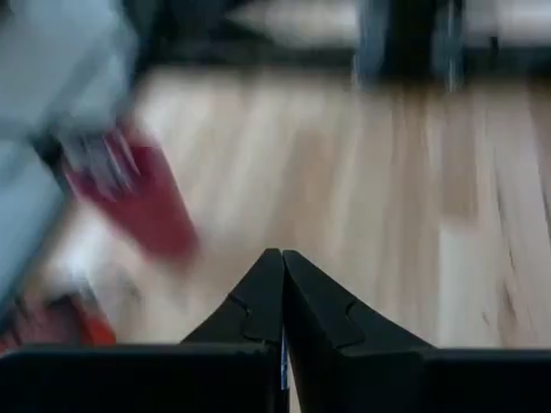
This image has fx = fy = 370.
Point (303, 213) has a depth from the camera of 14.8 in.
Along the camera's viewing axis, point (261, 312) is 2.7 in out.
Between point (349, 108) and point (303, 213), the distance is 6.0 in.
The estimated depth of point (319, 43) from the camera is 19.6 in.
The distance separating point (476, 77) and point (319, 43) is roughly 7.6 in.
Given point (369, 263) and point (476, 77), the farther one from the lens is point (476, 77).
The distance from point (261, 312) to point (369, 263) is 11.3 in.
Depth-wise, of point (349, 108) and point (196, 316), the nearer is point (196, 316).
